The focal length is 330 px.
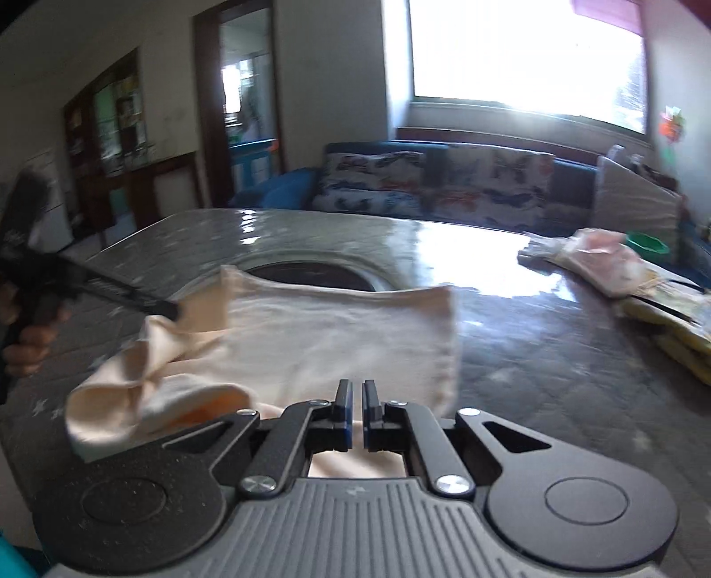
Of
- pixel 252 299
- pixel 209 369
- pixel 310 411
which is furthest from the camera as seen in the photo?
pixel 252 299

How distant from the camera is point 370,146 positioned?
1.862m

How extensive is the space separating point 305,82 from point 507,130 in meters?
1.512

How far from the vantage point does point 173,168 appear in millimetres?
2442

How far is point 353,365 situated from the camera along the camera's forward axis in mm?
282

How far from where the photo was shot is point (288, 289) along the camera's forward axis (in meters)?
0.404

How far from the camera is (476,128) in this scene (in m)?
2.113

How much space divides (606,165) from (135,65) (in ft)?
13.752

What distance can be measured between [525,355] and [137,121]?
156.21 inches

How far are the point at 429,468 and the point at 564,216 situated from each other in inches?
76.78

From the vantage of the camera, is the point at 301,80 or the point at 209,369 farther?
the point at 301,80

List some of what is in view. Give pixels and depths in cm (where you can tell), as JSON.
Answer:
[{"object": "cream garment", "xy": [338, 338], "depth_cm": 31.7}, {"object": "bunched sleeve", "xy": [151, 400]}, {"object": "counter", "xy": [556, 378], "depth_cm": 25.0}]

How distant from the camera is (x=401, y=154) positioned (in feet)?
5.713

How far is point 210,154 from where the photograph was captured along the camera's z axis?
246.7cm

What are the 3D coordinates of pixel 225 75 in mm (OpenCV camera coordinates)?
(-1179, -2102, 2272)

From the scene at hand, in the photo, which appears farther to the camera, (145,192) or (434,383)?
(145,192)

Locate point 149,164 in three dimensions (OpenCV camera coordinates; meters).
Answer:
(-1.745, -1.221, 2.210)

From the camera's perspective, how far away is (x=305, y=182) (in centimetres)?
182.4
